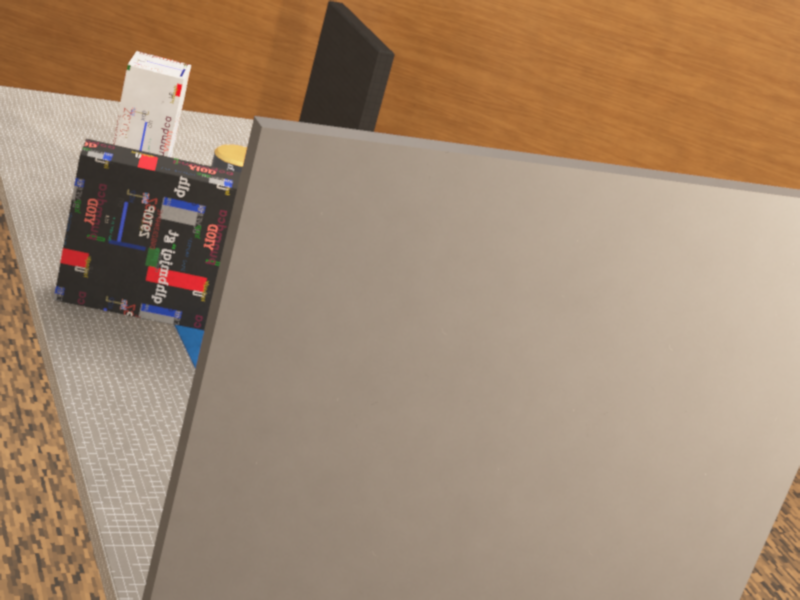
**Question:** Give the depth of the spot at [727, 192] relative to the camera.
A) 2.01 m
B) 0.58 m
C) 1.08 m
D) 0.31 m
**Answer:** C

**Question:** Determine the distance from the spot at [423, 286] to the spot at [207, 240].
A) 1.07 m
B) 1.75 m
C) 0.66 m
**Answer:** C

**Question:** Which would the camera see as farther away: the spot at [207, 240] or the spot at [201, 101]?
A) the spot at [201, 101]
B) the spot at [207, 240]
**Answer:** A

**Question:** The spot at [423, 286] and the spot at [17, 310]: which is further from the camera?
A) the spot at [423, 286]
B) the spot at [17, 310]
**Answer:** B

